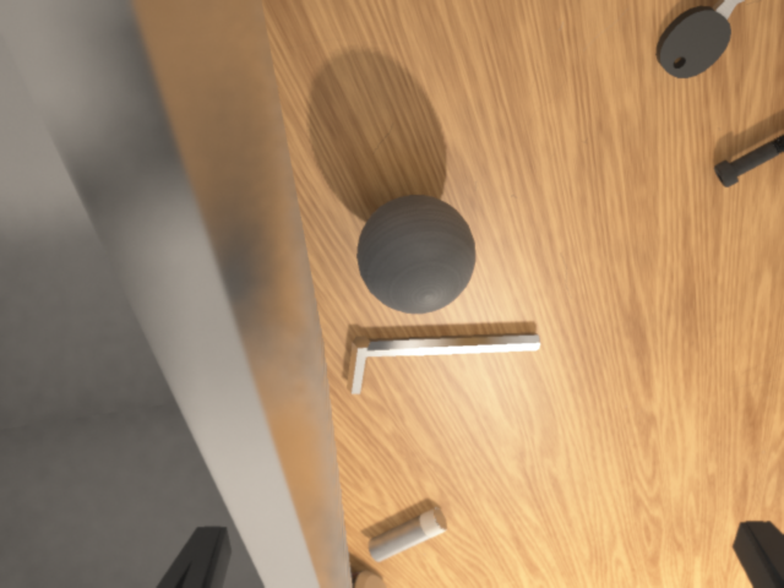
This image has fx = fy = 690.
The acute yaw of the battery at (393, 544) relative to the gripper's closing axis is 35°.
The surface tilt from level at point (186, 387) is 0°.
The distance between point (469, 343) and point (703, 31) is 14.6 centimeters.
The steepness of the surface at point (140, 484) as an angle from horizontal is 90°.
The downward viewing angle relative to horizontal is 43°.
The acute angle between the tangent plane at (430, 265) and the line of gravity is 56°.
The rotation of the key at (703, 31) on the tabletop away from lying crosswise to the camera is 66°.
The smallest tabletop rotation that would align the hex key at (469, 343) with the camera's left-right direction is 7°.
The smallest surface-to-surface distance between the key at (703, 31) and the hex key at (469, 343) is 12.3 centimeters.
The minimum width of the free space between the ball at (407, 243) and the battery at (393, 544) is 20.5 centimeters.
